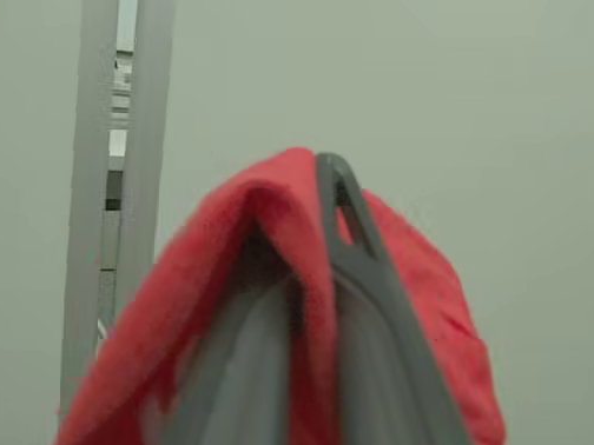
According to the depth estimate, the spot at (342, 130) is 672 mm from the camera.
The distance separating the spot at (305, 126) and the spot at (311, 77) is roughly 57 mm.
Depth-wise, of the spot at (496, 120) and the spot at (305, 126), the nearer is the spot at (305, 126).
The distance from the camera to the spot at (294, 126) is 641 mm.
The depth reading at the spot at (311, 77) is 636 mm.
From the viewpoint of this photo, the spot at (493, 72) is 754 mm away.
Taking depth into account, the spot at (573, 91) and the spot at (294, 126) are 459 mm apart.
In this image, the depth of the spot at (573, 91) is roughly 830 mm.
